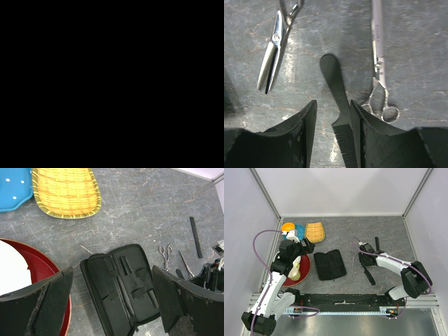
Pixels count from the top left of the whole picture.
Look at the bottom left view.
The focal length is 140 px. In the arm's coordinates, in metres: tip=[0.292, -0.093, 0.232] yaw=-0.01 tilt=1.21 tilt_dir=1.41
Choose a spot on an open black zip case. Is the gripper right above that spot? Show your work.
Open black zip case: pixel (122, 287)
Where the gripper would land: (79, 283)
Offset right in the picture ≈ 0.115 m
Offset up in the picture ≈ -0.007 m
Picture right, in the arm's axes = (cos(yaw), sin(yaw)) = (cos(-0.01), sin(-0.01)) = (1.000, -0.010)
Picture up, in the arm's axes = (-sin(yaw), cos(yaw)) = (0.010, 1.000)
Move = offset right * picture right + offset up * picture up = 0.115 * (1.000, -0.010) + (-0.007) * (0.010, 1.000) = (0.115, -0.008) m
New position = tip + move = (0.292, -0.093) + (0.115, -0.008) = (0.407, -0.101) m
Distance to move = sqrt(0.115^2 + (-0.008)^2) = 0.115 m
Lined up (within 0.02 m)? 0.115 >= 0.02, so no
